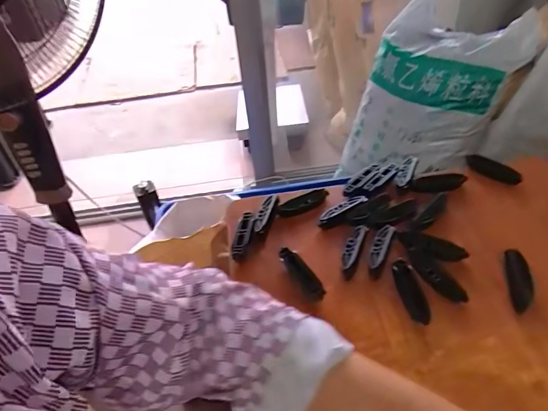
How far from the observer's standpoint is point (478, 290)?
42.7 centimetres

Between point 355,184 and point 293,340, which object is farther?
point 355,184

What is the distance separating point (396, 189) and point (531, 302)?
21.6 cm

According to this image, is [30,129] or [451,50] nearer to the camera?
[30,129]

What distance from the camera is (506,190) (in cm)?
53.9

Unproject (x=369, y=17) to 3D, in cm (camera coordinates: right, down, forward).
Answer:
(28.0, -55.0, 113.9)

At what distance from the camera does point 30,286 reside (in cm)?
20.1

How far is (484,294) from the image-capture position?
423 mm

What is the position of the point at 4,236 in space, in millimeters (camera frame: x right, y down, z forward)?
(-130, 15, 188)

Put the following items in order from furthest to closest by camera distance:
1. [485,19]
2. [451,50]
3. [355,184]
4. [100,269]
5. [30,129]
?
[485,19]
[451,50]
[30,129]
[355,184]
[100,269]

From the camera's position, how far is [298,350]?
270mm

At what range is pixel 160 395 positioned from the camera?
0.899 ft

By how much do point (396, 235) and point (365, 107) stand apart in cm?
70.9

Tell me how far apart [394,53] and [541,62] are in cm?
32.6

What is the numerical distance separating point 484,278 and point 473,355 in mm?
96

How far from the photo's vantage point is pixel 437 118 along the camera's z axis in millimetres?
988

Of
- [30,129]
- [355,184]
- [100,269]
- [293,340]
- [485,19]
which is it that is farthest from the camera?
[485,19]

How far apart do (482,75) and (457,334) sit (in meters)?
0.756

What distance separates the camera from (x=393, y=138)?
1051 mm

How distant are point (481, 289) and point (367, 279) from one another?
123 mm

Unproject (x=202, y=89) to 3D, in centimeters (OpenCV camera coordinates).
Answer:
(-38.9, -62.8, 211.0)

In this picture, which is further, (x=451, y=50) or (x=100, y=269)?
(x=451, y=50)

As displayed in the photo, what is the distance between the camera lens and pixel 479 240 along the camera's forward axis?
0.471 metres
